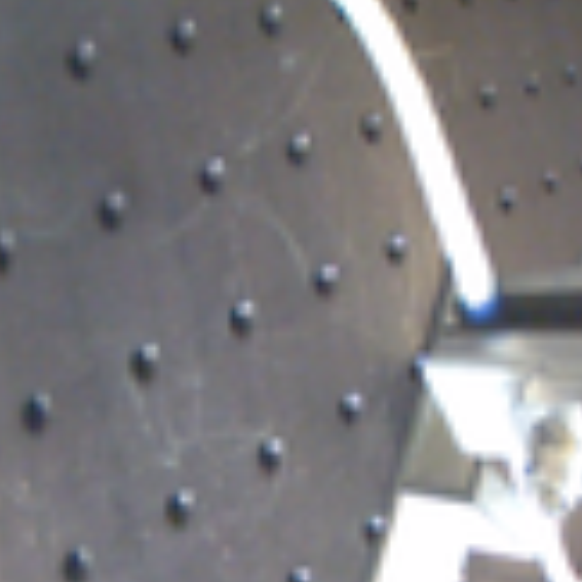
Relative to the point at (x=89, y=247), the point at (x=535, y=89) is further back by 92mm.
Of the point at (x=578, y=233) and the point at (x=46, y=25), the camera is farther from the point at (x=578, y=233).
Between the point at (x=449, y=528) and the point at (x=183, y=564), the greater distance from the camera belongs to the point at (x=449, y=528).
Seen from the camera, the point at (x=456, y=485) lies at a depth of 194mm.
The Euclidean distance from the point at (x=535, y=89) to the point at (x=46, y=25) measures 163mm.
